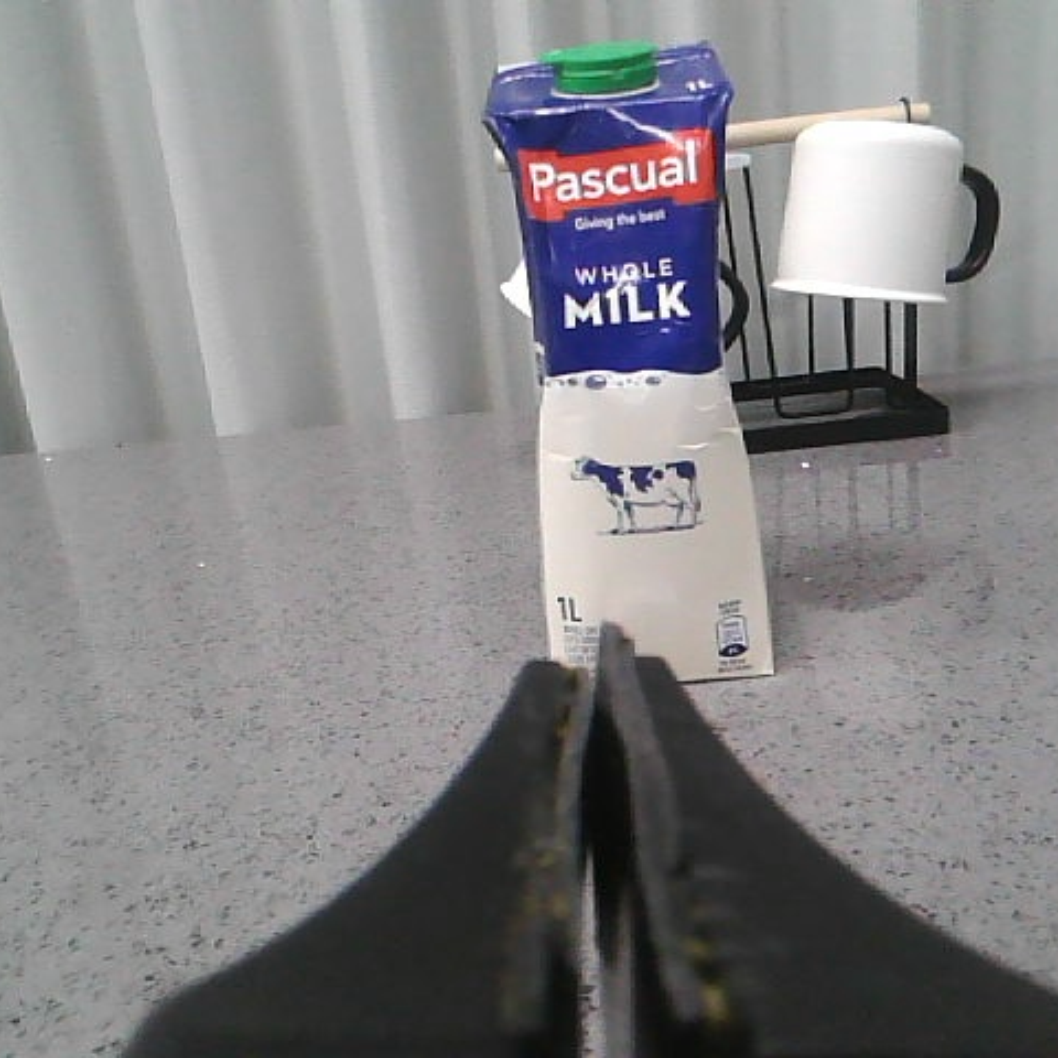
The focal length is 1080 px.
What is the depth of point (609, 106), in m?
0.31
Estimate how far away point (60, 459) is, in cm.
78.1
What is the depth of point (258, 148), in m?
0.74
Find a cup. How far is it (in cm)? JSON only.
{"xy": [869, 208], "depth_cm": 55.3}
